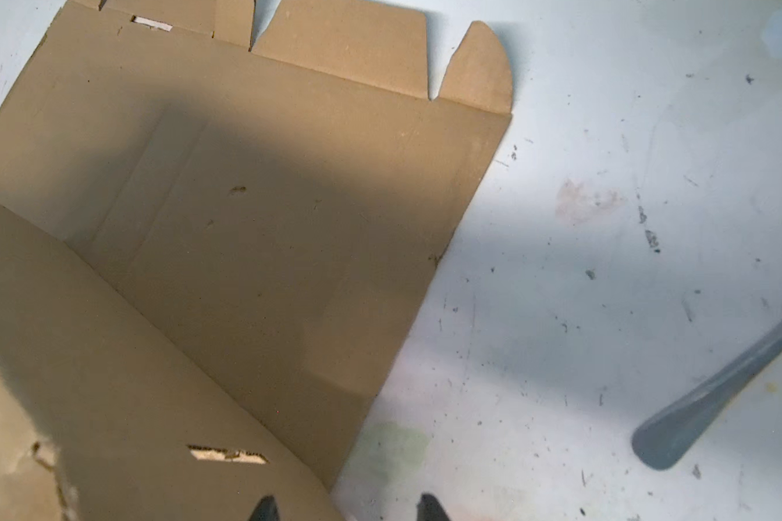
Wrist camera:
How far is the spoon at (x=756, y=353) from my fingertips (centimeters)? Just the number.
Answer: 20.4
